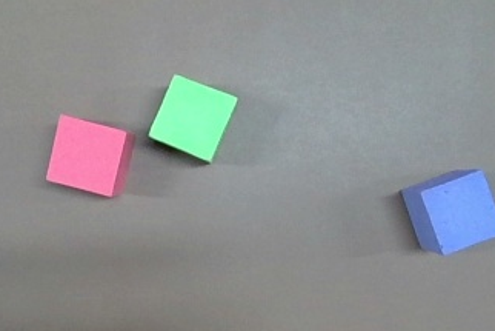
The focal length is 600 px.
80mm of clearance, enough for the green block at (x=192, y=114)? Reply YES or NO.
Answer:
YES
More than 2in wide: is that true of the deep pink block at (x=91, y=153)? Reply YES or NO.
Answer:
YES
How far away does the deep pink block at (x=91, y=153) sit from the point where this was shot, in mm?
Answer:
Close to 520mm.
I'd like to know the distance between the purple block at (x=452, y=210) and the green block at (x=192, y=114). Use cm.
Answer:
Around 24.4cm, point to point.
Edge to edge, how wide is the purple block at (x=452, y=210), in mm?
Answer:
Probably around 72mm.
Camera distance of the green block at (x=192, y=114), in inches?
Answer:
Roughly 20.3in.
